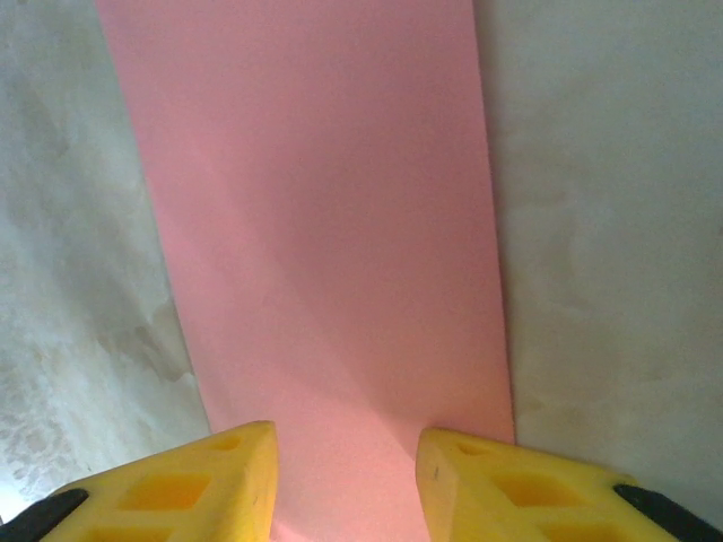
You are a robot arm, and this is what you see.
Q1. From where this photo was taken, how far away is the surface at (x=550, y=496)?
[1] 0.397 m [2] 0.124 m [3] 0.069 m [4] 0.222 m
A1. 3

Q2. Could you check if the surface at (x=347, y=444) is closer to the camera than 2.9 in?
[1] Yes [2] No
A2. 2

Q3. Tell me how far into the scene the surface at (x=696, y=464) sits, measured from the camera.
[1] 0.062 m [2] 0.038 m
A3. 1

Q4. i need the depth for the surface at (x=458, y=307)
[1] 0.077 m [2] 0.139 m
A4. 1

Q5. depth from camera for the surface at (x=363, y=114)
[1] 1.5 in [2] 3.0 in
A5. 2

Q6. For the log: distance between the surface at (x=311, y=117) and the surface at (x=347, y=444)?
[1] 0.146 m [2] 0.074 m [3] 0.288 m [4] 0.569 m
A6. 2

